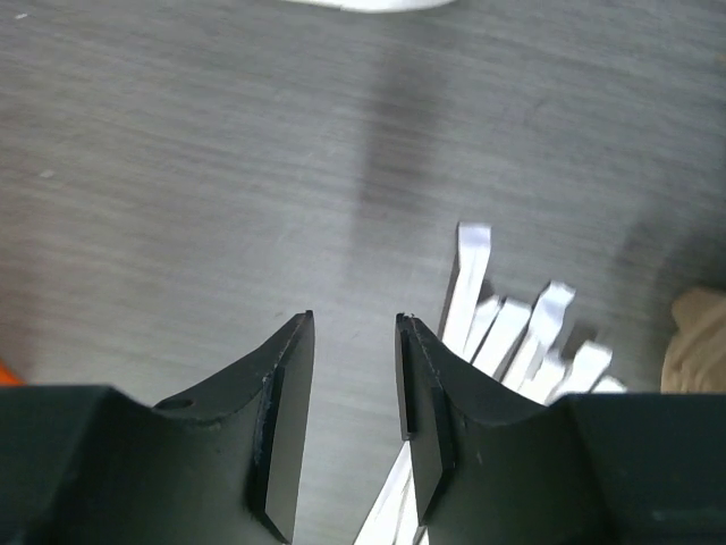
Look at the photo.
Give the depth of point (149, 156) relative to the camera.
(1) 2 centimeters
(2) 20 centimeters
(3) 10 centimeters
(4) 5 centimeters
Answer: 2
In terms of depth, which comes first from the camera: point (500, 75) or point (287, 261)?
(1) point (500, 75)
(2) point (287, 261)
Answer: 1
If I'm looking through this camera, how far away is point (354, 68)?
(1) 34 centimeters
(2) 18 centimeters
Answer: 2
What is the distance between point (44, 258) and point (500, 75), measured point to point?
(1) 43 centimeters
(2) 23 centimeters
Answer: 2
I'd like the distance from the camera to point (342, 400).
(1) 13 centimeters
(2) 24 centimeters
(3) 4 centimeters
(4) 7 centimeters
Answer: 2
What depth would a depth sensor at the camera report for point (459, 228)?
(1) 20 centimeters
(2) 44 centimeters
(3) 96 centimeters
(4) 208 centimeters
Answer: 1
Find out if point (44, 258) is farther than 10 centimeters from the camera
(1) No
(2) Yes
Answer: 2
